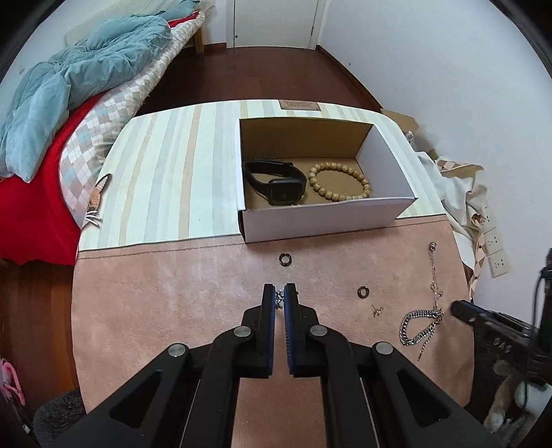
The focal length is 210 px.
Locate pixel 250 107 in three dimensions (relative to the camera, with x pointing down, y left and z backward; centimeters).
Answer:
(-22.4, 4.8, -32.4)

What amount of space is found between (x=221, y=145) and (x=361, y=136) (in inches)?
7.73

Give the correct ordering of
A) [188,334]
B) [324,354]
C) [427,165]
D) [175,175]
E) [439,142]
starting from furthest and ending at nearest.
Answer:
1. [439,142]
2. [427,165]
3. [175,175]
4. [188,334]
5. [324,354]

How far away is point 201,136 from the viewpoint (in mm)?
285

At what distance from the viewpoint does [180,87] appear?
1.086 meters

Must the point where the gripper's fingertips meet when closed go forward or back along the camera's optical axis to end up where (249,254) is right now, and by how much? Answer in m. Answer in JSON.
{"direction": "forward", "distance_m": 0.089}

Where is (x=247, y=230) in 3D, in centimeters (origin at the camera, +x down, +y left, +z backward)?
(-0.3, 2.7, -19.4)

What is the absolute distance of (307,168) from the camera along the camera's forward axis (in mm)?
272

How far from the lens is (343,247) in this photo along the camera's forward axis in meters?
0.233

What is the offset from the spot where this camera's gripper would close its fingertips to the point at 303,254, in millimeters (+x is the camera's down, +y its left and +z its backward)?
(-12, -28, -95)

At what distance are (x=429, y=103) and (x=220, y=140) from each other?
3.404 feet

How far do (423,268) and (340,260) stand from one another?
12.8 cm

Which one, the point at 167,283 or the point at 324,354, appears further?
the point at 167,283

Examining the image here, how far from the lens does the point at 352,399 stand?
4.0cm

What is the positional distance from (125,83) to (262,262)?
2.022 ft

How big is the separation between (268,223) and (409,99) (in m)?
1.185

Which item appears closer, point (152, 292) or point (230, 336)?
point (230, 336)

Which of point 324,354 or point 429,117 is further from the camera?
point 429,117

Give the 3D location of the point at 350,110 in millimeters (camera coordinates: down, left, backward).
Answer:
(-250, -147, -357)

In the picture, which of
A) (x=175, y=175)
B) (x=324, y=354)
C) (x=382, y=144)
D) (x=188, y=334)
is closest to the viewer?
(x=324, y=354)

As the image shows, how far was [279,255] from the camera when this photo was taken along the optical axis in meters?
0.222

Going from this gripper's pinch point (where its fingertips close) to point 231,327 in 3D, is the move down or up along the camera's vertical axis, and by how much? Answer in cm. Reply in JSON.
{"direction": "down", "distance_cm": 5.6}

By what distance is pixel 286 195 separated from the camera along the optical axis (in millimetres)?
233

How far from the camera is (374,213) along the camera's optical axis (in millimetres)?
204

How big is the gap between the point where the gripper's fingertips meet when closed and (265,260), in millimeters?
90

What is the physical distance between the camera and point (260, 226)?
19.0 cm

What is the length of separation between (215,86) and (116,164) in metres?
1.209
